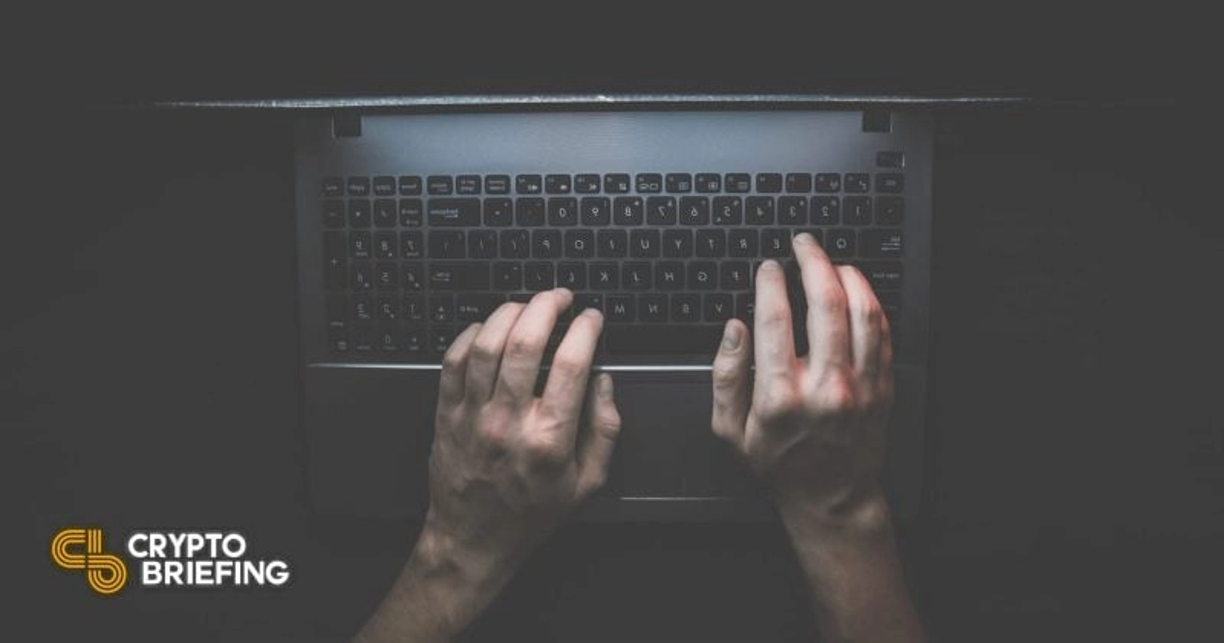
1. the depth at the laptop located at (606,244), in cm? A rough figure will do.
About 59 centimeters.
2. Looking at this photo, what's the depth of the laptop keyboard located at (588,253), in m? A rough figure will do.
About 0.60 meters.
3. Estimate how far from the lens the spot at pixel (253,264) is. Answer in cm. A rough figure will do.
About 64 centimeters.
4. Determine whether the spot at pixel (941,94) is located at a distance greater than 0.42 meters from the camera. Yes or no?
Yes.
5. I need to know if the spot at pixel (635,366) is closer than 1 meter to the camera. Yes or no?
Yes.
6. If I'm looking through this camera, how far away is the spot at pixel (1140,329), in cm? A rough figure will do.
About 62 centimeters.
